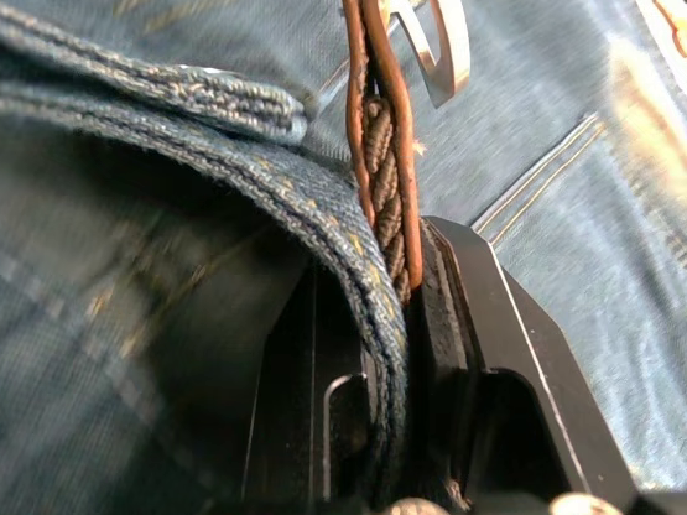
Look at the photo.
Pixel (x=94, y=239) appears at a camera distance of 8.5 cm.
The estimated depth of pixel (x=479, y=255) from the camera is 7.2 cm.
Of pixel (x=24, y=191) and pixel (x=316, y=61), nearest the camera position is pixel (x=24, y=191).
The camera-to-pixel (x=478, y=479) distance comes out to 6.3 cm.
